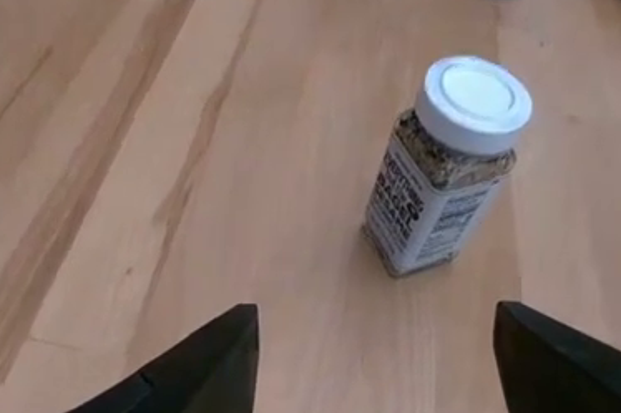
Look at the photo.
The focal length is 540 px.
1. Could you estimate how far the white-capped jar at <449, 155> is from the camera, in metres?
Close to 0.217 metres.
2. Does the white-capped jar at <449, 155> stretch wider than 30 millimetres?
yes
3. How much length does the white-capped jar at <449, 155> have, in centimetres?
I'd guess 11.1 centimetres.
